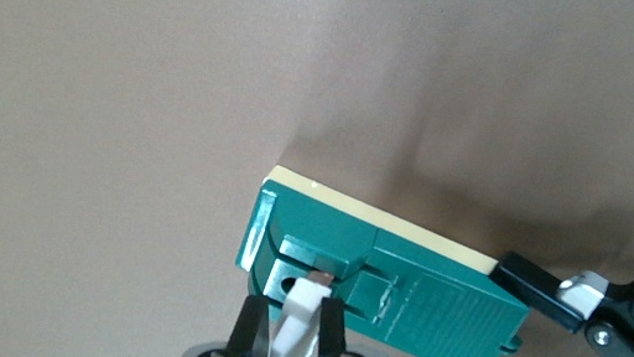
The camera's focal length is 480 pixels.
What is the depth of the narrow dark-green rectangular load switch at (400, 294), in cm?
19.9
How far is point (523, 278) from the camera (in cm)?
19.1
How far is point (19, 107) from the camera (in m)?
0.239
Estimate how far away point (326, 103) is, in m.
0.205
